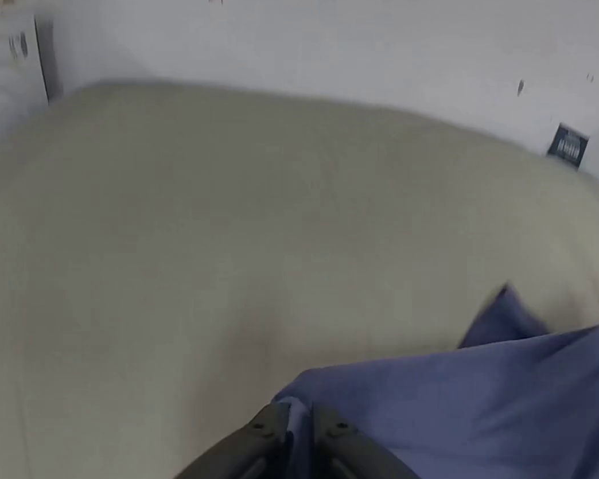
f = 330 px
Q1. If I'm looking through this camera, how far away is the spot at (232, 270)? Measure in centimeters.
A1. 34.6

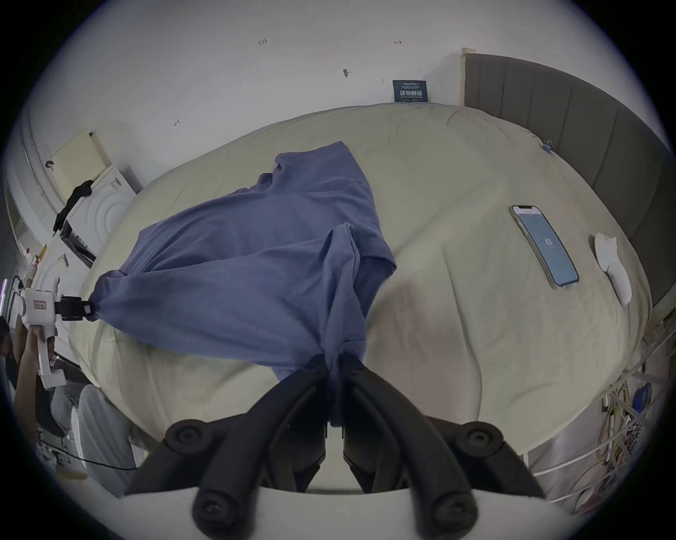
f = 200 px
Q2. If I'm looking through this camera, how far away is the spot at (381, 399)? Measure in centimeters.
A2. 6.1

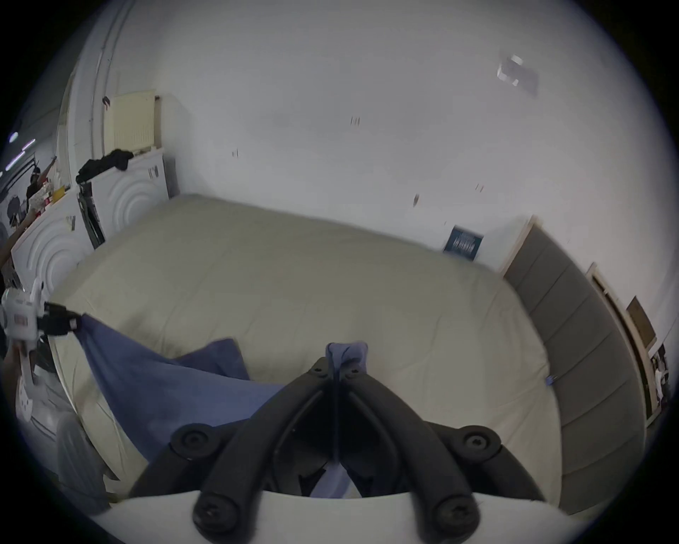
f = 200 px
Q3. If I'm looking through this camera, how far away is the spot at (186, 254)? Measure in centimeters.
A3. 58.1

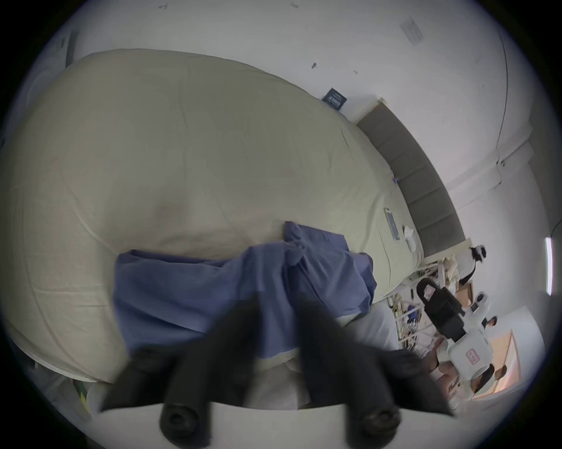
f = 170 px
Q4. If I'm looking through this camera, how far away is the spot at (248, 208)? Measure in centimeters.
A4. 25.2

